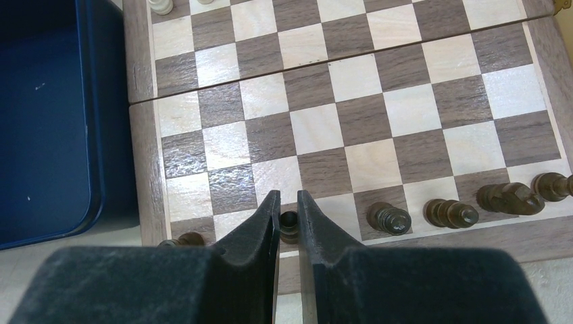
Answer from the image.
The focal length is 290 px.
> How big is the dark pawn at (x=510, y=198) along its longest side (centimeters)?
3.6 centimeters
